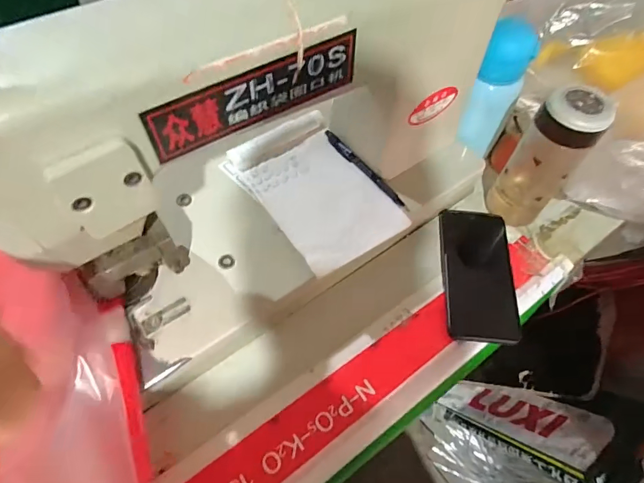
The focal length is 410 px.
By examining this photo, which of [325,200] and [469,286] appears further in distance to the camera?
[469,286]

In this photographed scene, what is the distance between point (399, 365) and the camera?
0.430 meters

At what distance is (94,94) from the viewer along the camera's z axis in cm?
23.5

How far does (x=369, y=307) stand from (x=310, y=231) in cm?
10.9

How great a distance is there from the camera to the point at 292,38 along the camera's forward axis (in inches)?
10.77

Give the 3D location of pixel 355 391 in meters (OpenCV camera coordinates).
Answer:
(0.034, 0.153, 0.417)

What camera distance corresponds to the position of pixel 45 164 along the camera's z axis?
233 millimetres

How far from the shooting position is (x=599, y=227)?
52.7 centimetres

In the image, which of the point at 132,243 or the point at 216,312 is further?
the point at 216,312

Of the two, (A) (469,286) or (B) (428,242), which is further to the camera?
(A) (469,286)

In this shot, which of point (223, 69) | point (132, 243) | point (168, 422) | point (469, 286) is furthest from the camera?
point (469, 286)

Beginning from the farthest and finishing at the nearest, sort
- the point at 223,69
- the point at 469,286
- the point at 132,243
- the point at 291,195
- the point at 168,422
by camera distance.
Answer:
the point at 469,286 > the point at 291,195 > the point at 168,422 > the point at 132,243 > the point at 223,69

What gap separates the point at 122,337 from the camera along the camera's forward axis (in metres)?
0.373

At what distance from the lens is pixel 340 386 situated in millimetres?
420

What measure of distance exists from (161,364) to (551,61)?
1.901ft

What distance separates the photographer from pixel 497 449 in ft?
3.300

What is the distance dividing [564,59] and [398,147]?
0.852ft

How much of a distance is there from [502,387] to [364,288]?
695 millimetres

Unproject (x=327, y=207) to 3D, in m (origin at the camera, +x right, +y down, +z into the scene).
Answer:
(0.006, -0.039, 0.467)

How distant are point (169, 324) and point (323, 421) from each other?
0.582ft

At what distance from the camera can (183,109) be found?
0.865 feet

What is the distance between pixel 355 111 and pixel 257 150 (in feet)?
0.409

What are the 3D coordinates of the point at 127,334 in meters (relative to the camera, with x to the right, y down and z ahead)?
(-0.179, 0.086, 0.380)
